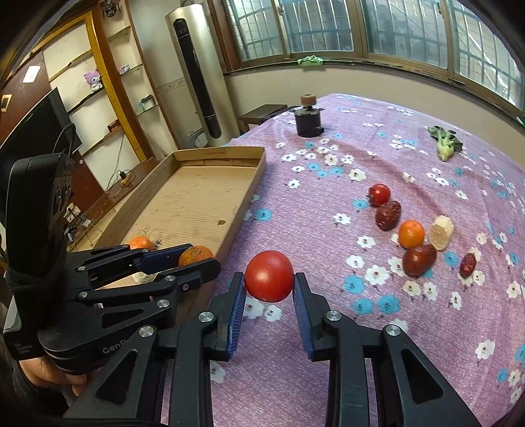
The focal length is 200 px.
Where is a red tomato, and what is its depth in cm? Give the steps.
Pixel: (268, 276)
Edges: (269, 250), (269, 302)
Size in the image = 302 - 250 = 52 px
Real size ≈ 3.0 cm
Distance = focal length * real size / size in the image = 200 * 3.0 / 52 = 11.5 cm
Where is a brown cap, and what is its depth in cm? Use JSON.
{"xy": [308, 100], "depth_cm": 35.5}
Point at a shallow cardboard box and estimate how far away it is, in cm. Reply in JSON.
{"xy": [196, 197], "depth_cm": 30.9}
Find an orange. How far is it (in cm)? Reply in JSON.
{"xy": [410, 230], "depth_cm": 17.9}
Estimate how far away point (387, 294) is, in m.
0.16
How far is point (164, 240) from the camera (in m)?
0.26
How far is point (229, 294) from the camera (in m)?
0.10
